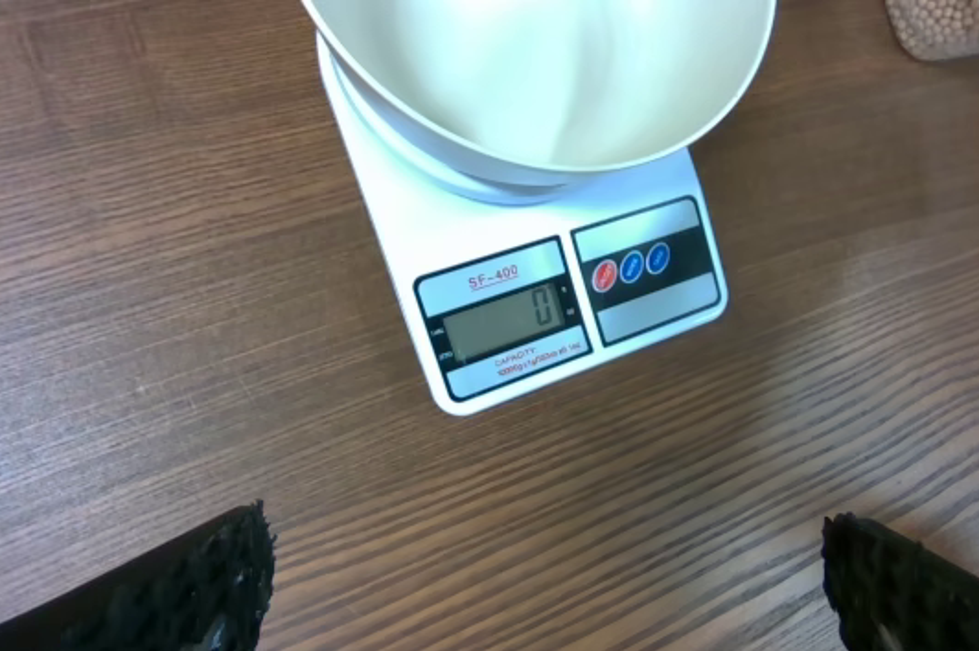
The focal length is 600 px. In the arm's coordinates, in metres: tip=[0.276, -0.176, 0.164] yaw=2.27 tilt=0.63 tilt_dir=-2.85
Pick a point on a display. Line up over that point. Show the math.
Display: pixel (514, 319)
Where the gripper would land: (448, 450)
Error right in the picture: about 0.024 m
Error up in the picture: about 0.057 m
Picture right, in the arm's axes = (cos(yaw), sin(yaw)) = (cos(2.27), sin(2.27)) = (-0.644, 0.765)
Picture up, in the arm's axes = (-sin(yaw), cos(yaw)) = (-0.765, -0.644)
Move = error right * picture right + error up * picture up = 0.024 * (-0.644, 0.765) + 0.057 * (-0.765, -0.644) = (-0.059, -0.018) m
Goal = tip + move = (0.276, -0.176) + (-0.059, -0.018) = (0.217, -0.194) m
Length of the move = sqrt((-0.059)^2 + (-0.018)^2) = 0.062 m
Lined up before the move (within 0.02 m)? 0.062 >= 0.02, so no
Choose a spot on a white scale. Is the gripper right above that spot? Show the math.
White scale: pixel (543, 285)
Where the gripper would land: (448, 450)
Error right in the picture: about 0.037 m
Error up in the picture: about 0.072 m
Picture right, in the arm's axes = (cos(yaw), sin(yaw)) = (cos(2.27), sin(2.27)) = (-0.644, 0.765)
Picture up, in the arm's axes = (-sin(yaw), cos(yaw)) = (-0.765, -0.644)
Move = error right * picture right + error up * picture up = 0.037 * (-0.644, 0.765) + 0.072 * (-0.765, -0.644) = (-0.079, -0.018) m
Goal = tip + move = (0.276, -0.176) + (-0.079, -0.018) = (0.197, -0.194) m
Length of the move = sqrt((-0.079)^2 + (-0.018)^2) = 0.081 m
Lined up (within 0.02 m)? 0.081 >= 0.02, so no
